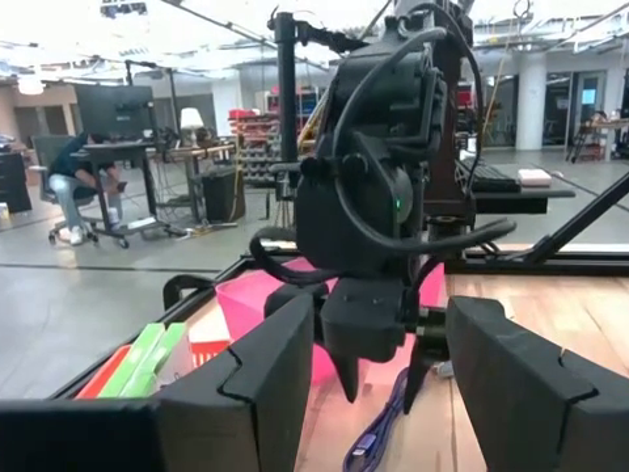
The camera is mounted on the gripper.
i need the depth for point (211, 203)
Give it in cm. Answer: 422.4 cm
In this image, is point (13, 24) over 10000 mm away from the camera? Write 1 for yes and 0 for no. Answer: 0
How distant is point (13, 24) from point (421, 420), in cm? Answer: 566.2 cm
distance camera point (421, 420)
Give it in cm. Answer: 37.5 cm
